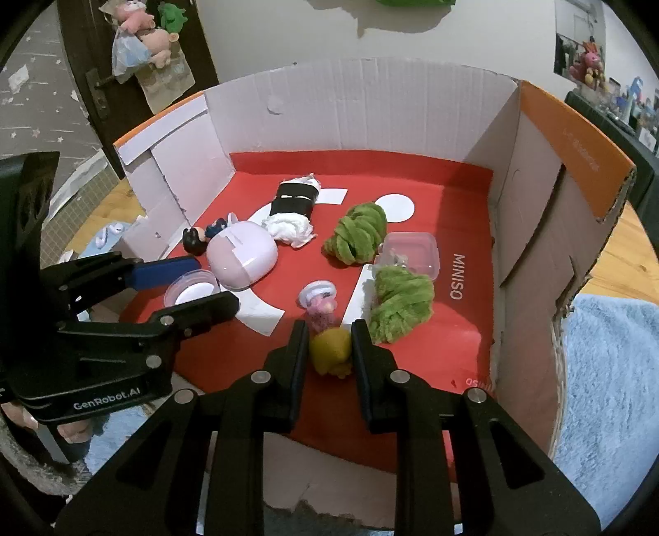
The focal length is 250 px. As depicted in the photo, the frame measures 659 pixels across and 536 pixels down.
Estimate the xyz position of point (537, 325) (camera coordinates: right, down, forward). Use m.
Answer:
(0.090, 0.027, 0.079)

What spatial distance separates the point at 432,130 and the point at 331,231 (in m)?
0.109

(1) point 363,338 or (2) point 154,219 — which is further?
(2) point 154,219

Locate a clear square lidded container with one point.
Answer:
(412, 252)

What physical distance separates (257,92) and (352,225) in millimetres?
156

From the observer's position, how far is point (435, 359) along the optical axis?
0.363 feet

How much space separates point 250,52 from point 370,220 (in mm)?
1434

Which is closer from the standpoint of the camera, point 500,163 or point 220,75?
point 500,163

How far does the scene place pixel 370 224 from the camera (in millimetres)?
148

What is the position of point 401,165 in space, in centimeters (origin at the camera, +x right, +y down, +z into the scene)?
(6.1, -8.0, 19.3)

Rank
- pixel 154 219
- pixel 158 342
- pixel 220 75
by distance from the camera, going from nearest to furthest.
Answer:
pixel 158 342, pixel 154 219, pixel 220 75

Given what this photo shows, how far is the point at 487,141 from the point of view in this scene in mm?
142

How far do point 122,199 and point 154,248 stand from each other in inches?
11.34

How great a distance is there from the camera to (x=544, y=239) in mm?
88

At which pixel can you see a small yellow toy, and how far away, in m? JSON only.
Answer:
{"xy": [332, 351], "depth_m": 0.106}

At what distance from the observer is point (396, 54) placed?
79.4 centimetres

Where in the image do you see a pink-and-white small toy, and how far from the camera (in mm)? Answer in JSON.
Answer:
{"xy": [319, 301], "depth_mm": 130}

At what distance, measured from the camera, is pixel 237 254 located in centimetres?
14.9

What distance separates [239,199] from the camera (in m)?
0.232

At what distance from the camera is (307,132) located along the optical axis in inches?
7.99
